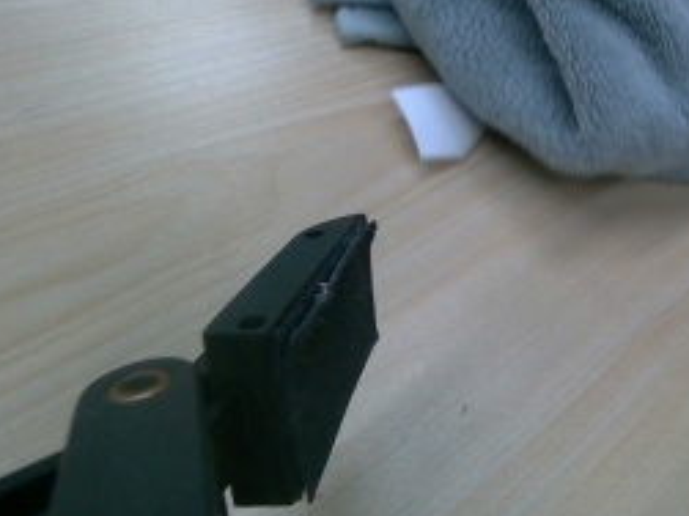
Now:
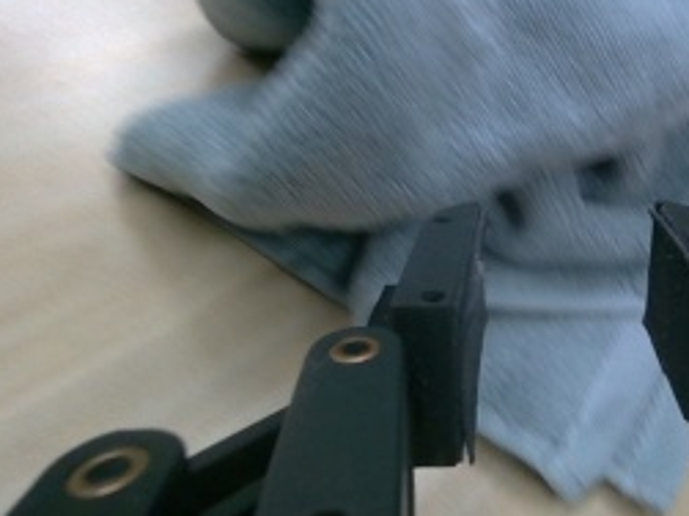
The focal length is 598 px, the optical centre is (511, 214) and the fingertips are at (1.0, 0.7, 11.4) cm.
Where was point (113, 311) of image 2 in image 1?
[198, 264]
